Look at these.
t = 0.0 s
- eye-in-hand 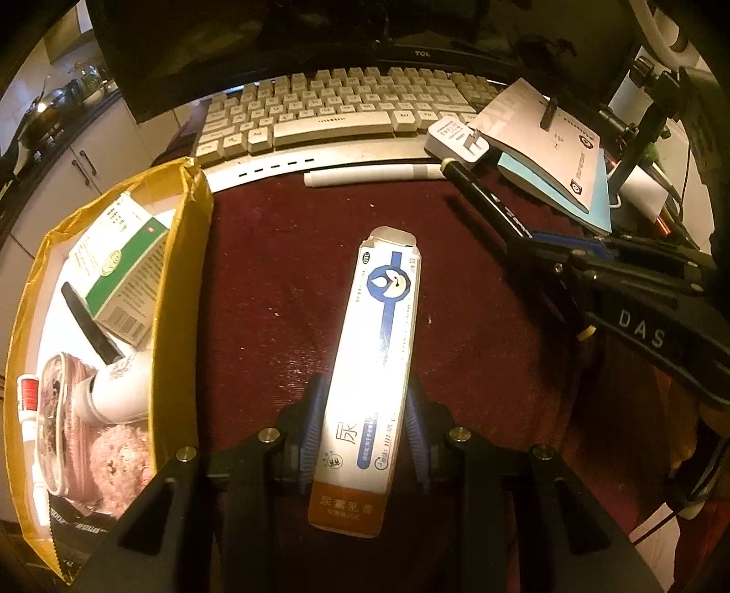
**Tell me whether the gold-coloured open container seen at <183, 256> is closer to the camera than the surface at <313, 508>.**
no

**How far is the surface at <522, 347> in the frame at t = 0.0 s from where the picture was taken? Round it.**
Seen from the camera, the surface at <522, 347> in the frame at t = 0.0 s lies at a depth of 15 centimeters.

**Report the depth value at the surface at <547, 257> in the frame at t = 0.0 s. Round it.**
The surface at <547, 257> in the frame at t = 0.0 s appears at a camera distance of 12 centimeters.

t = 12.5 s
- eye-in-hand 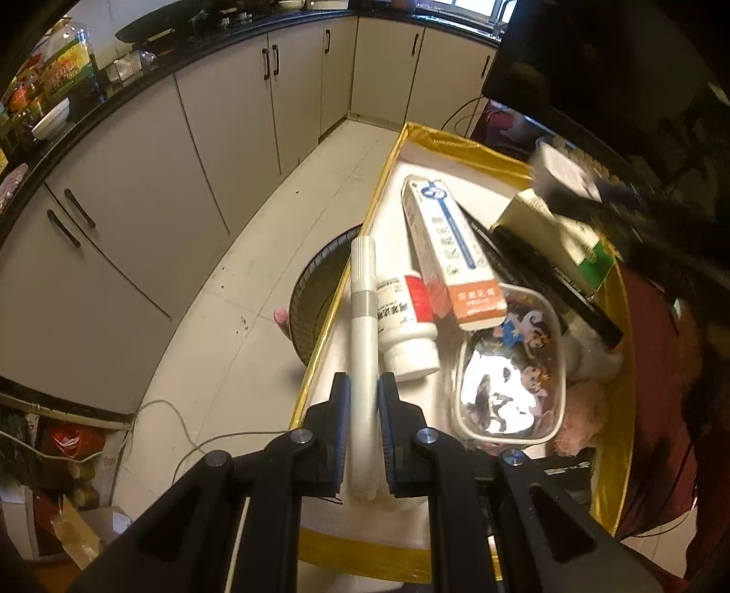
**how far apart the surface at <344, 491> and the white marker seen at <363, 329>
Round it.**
A string stretched from the surface at <344, 491> to the white marker seen at <363, 329> would measure 9 centimeters.

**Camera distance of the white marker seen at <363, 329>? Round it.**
The range from the camera to the white marker seen at <363, 329> is 13 centimeters.

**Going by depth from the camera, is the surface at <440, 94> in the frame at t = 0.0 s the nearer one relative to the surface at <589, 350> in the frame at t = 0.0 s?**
no

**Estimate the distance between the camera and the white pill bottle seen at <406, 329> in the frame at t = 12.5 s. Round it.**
Looking through the camera, the white pill bottle seen at <406, 329> in the frame at t = 12.5 s is about 14 centimeters away.

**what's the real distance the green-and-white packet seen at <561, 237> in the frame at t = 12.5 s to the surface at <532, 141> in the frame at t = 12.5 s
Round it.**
A string stretched from the green-and-white packet seen at <561, 237> in the frame at t = 12.5 s to the surface at <532, 141> in the frame at t = 12.5 s would measure 25 centimeters.

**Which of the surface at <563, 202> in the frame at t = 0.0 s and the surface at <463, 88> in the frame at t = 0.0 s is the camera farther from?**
Given the surface at <563, 202> in the frame at t = 0.0 s and the surface at <463, 88> in the frame at t = 0.0 s, the farther one from the lens is the surface at <463, 88> in the frame at t = 0.0 s.

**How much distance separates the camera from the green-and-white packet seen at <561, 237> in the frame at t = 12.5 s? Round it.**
The range from the camera to the green-and-white packet seen at <561, 237> in the frame at t = 12.5 s is 17 centimeters.

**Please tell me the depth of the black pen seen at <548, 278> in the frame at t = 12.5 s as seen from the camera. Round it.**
The picture puts the black pen seen at <548, 278> in the frame at t = 12.5 s at a depth of 18 centimeters.

